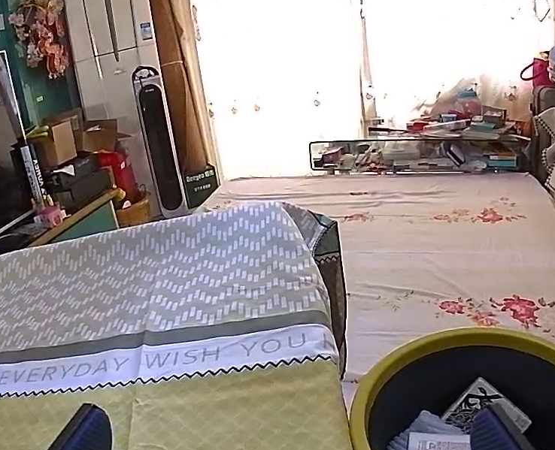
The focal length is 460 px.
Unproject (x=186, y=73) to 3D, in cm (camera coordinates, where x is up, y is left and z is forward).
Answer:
(103.7, 60.9, 298.4)

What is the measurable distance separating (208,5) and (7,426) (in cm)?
302.9

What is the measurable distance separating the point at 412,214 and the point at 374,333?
884 mm

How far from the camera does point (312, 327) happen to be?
1.324ft

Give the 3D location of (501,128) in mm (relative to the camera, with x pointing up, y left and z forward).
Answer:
(587, -1275, 2417)

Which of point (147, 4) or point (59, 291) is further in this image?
point (147, 4)

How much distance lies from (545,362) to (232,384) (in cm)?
29.7

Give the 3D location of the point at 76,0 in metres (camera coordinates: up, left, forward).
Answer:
(1.389, 1.200, 2.374)

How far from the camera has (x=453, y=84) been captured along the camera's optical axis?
2660mm

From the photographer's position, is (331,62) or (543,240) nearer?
(543,240)

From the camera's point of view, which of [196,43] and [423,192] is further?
[196,43]

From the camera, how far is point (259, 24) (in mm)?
2829

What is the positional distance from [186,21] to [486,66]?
195.0cm

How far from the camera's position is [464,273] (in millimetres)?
1459

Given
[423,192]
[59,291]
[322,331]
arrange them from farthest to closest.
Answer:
[423,192] → [59,291] → [322,331]

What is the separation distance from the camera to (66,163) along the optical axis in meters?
2.23

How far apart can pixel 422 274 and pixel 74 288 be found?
120.4cm

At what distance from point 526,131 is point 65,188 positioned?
2577mm

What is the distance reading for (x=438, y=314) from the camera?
49.72 inches

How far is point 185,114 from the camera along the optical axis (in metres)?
2.98

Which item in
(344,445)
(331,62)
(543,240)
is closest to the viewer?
(344,445)

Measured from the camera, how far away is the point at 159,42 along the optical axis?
2788 millimetres

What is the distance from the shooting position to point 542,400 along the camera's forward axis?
1.238 ft
